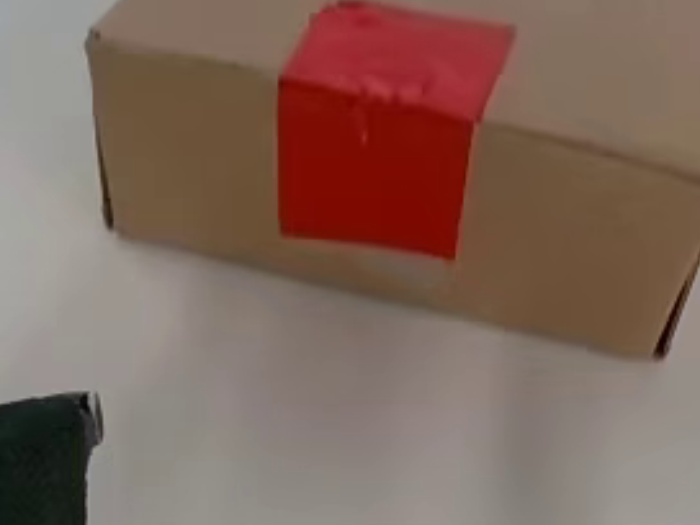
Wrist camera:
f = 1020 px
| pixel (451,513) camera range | 208 mm |
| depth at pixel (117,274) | 254 mm |
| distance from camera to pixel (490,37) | 236 mm |
